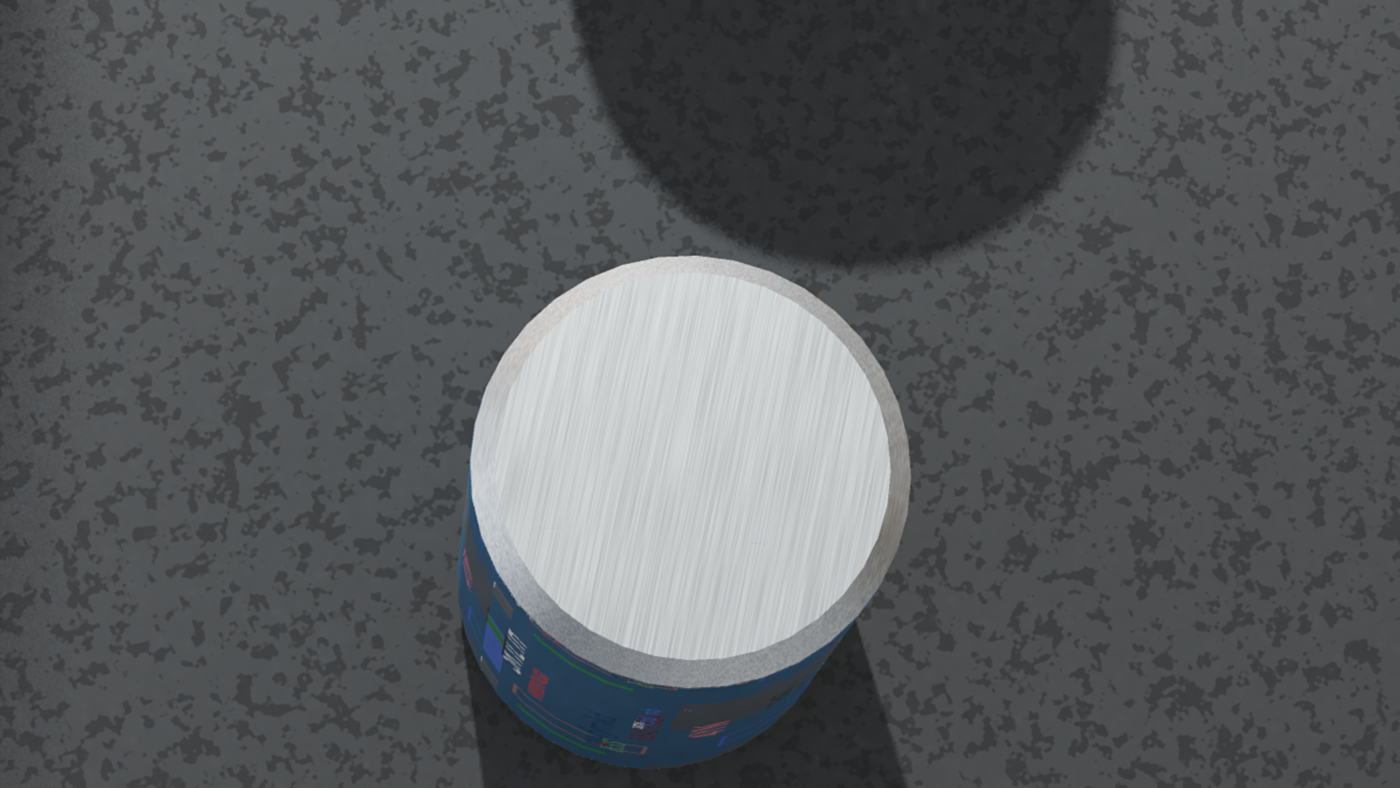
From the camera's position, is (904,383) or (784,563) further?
(904,383)

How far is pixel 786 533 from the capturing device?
631mm

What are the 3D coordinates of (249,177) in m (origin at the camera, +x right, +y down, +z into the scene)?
(-0.089, -0.043, 0.751)

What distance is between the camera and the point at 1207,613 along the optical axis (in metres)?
0.747

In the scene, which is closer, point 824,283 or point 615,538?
point 615,538

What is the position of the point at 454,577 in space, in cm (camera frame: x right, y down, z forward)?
(-4.8, 3.6, 73.6)

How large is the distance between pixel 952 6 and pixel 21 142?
7.43 inches

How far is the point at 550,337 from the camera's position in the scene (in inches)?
25.00

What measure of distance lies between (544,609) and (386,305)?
13.7 centimetres

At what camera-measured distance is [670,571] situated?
628 millimetres

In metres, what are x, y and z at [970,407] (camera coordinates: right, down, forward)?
(0.054, 0.003, 0.752)

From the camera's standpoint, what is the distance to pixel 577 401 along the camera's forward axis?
633 millimetres

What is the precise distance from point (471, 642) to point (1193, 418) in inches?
5.97

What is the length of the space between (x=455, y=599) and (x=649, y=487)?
114mm

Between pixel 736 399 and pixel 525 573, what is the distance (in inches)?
1.81

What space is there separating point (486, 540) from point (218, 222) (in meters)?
0.144

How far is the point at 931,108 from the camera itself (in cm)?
76.6

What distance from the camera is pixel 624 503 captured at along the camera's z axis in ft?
2.066

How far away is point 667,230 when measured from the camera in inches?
29.74

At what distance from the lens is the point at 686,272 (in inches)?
25.18

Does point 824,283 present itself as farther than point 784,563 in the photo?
Yes
